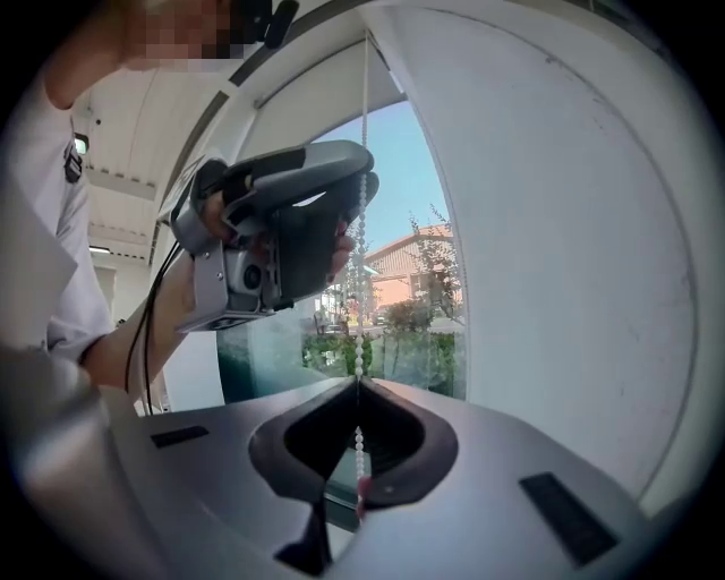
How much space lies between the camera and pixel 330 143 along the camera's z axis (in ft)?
0.282

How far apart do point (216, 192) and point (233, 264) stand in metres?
0.057

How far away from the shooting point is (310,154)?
8.5 cm

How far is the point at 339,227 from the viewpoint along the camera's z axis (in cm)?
12.9

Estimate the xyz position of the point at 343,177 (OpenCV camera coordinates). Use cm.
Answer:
(-1.2, -7.2, 9.6)

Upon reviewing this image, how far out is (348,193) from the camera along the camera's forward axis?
117 millimetres

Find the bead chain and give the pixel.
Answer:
(361, 227)

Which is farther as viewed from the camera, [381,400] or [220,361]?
[220,361]

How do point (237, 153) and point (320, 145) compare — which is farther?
point (237, 153)

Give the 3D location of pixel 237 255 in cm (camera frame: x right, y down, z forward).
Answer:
(-8.0, -2.3, 9.3)

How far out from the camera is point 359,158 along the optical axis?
0.297 ft

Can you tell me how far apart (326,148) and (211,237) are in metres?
0.095

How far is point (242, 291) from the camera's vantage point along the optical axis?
9.9 centimetres

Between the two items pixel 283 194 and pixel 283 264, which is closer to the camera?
pixel 283 194

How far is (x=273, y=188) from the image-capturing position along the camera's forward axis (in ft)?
0.289

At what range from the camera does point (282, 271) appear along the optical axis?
0.443 feet

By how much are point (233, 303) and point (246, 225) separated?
5.4cm

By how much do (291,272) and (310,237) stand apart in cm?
3.3
